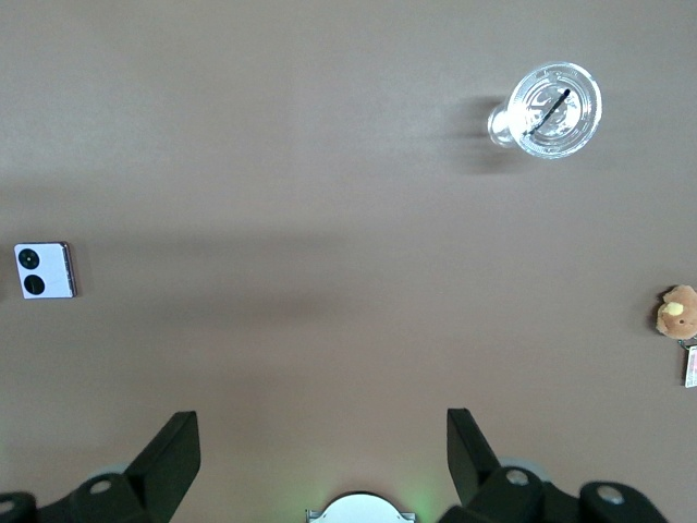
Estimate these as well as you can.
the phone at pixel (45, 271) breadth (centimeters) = 8.1
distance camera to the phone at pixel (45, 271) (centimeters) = 62.4
